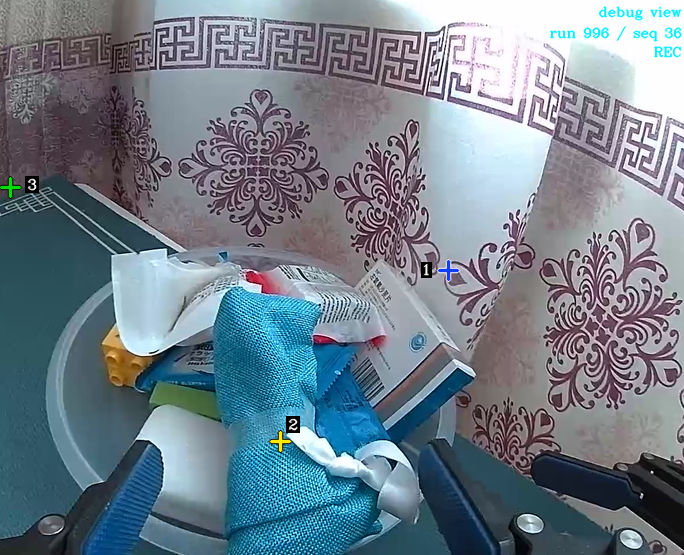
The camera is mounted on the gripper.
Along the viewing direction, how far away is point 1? 9 inches.
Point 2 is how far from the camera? 4 inches.
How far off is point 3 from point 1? 21 inches.
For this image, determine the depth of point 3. 15 inches.
